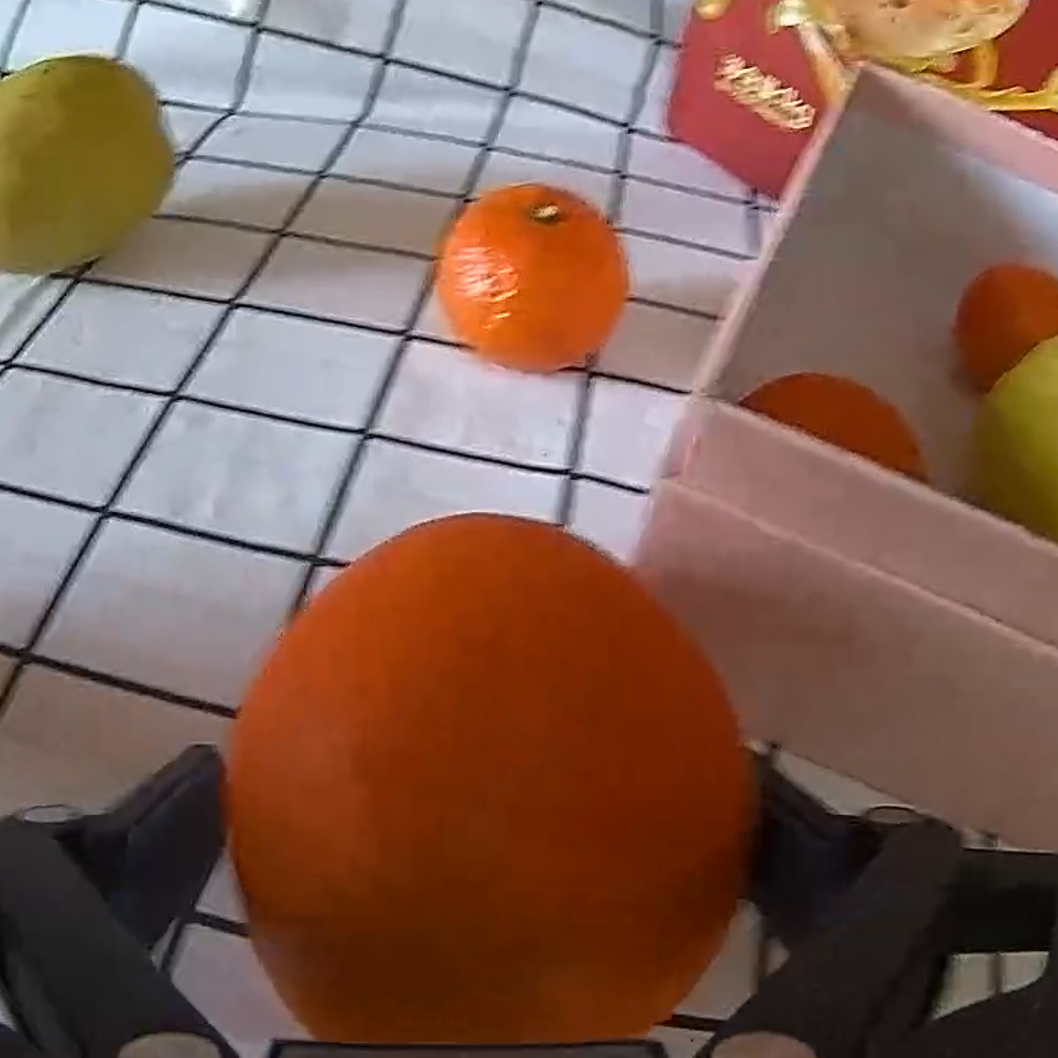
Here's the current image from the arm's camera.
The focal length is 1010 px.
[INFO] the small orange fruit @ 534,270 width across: 0.045 m
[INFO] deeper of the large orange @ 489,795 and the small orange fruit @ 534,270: the small orange fruit
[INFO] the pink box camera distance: 0.149 m
